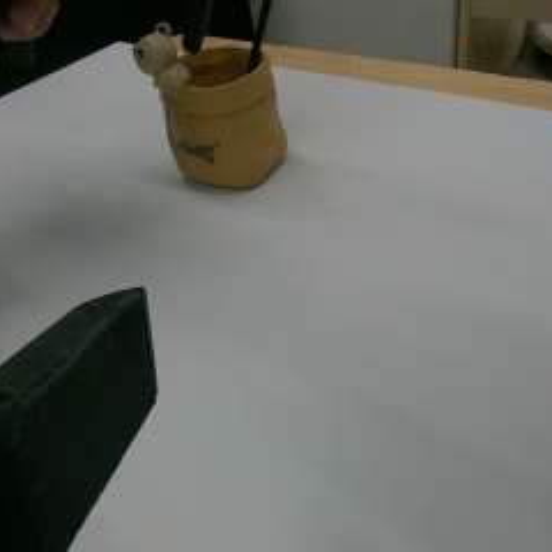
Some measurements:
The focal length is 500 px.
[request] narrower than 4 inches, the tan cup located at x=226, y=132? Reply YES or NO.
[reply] YES.
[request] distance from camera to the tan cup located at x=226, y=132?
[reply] About 324 millimeters.
